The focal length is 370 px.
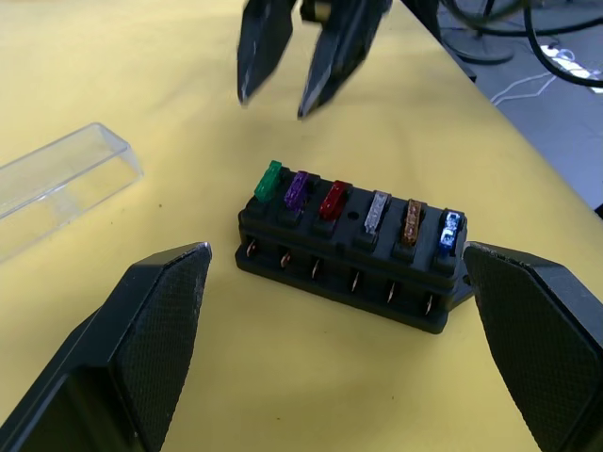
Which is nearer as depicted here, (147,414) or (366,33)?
(147,414)

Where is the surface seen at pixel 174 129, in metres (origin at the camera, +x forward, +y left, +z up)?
(0.229, 0.078, 0.057)

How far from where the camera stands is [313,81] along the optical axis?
0.140 metres

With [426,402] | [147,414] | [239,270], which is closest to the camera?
[147,414]

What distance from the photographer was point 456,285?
0.444 feet

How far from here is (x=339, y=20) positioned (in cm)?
14.0

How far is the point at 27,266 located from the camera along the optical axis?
165 mm

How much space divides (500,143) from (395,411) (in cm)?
17.1

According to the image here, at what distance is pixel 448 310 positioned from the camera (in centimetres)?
14.4

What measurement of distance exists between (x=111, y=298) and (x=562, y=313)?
0.080 m

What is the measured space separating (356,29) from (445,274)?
3.81 inches

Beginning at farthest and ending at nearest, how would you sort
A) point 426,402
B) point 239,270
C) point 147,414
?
point 239,270, point 426,402, point 147,414

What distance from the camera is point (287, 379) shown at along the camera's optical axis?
13.2cm

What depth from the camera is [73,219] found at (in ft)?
0.599

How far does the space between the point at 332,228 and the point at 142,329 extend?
0.293 feet

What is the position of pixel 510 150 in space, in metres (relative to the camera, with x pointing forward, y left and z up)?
(0.216, -0.123, 0.043)

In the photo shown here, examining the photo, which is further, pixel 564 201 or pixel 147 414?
pixel 564 201

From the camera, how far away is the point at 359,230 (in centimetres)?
14.3

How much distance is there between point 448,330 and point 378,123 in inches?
5.32

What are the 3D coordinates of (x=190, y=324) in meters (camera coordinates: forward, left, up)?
(0.085, 0.025, -0.023)

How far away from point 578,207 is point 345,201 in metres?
0.127

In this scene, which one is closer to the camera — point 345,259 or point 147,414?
point 147,414

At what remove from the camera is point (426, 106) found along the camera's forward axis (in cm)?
24.5
